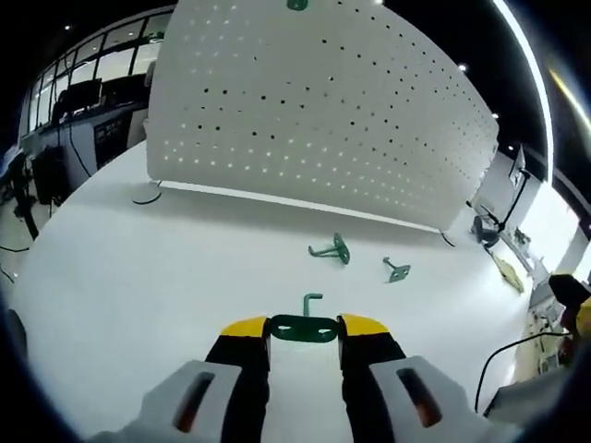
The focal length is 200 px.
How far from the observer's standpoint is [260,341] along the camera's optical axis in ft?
0.247

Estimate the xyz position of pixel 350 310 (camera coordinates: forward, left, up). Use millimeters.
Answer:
(185, -52, -88)

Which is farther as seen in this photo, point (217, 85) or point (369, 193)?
point (369, 193)

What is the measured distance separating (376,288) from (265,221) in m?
0.170

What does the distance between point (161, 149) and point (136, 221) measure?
113 millimetres

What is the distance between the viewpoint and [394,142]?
0.275 metres

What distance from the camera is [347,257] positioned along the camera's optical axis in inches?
9.25

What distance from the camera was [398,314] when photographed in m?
0.195

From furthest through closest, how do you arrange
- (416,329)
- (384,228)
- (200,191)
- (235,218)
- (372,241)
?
(384,228) → (372,241) → (200,191) → (235,218) → (416,329)

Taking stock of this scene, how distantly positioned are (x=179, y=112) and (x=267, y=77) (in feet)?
0.413

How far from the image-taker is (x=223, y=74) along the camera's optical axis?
0.579ft

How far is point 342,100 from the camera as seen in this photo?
225 mm

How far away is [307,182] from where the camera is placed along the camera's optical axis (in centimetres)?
30.0

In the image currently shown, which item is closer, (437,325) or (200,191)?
(437,325)

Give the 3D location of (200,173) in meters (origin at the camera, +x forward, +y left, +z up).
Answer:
(0.257, 0.148, 0.078)

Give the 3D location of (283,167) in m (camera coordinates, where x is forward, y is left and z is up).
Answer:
(0.278, 0.025, 0.086)

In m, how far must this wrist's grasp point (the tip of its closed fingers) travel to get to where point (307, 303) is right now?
0.057

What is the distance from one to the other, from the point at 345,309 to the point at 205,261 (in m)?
0.152

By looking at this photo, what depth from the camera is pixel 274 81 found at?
0.646 feet

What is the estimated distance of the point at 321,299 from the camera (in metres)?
0.188

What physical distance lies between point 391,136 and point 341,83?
120 mm

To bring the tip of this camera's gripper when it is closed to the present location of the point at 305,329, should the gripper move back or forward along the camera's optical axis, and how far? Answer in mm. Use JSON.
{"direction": "back", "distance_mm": 19}

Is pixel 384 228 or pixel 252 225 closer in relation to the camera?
pixel 252 225

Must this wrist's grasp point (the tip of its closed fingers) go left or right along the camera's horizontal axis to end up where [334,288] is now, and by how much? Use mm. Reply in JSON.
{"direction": "right", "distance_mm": 40}

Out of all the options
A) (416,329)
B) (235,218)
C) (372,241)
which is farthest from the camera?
(372,241)

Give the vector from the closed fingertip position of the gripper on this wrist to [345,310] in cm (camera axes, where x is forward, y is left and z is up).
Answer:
(6.0, -4.9, -3.6)

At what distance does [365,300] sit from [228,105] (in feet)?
0.958
